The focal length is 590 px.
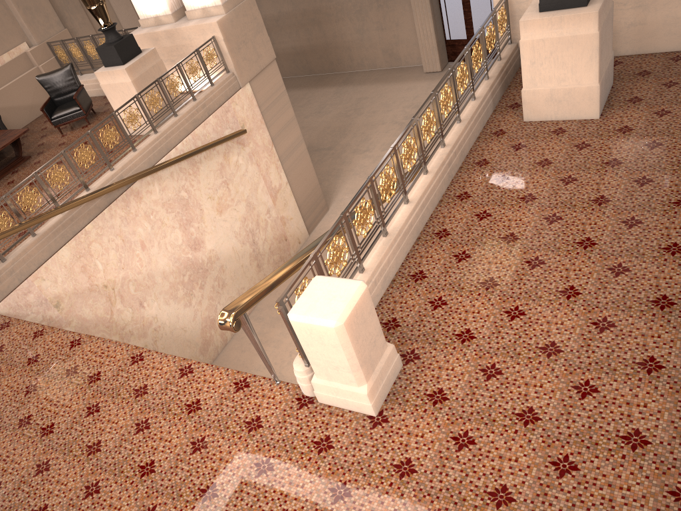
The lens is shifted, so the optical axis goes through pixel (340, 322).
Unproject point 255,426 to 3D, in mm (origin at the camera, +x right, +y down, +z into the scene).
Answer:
(-580, 706, 3978)

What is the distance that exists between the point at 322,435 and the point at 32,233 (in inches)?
184

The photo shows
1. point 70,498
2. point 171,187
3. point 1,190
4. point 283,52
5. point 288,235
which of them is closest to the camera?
point 70,498

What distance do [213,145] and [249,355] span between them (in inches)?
124

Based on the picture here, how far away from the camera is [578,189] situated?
4818 millimetres

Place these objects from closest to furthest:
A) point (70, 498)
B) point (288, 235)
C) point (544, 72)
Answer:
1. point (70, 498)
2. point (544, 72)
3. point (288, 235)

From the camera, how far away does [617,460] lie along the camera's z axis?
310 centimetres

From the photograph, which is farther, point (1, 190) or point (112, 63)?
point (1, 190)

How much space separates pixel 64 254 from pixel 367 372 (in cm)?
476

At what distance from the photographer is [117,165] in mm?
7393

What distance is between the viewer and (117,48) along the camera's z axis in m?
7.91

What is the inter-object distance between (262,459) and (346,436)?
1.86 ft

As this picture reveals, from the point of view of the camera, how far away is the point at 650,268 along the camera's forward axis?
3986 mm

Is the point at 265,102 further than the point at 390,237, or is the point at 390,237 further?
the point at 265,102

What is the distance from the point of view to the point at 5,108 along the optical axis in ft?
34.2

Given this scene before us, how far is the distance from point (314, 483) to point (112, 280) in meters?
4.97

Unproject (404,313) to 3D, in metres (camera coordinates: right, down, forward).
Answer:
(0.47, -0.07, 4.35)

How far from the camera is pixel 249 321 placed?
3.79 meters

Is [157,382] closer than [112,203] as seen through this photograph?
Yes

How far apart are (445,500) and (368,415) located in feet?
2.57

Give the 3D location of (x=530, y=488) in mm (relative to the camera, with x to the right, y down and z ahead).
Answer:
(1011, 883, 3120)

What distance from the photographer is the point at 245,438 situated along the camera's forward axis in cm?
393

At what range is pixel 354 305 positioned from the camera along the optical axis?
3.36 metres
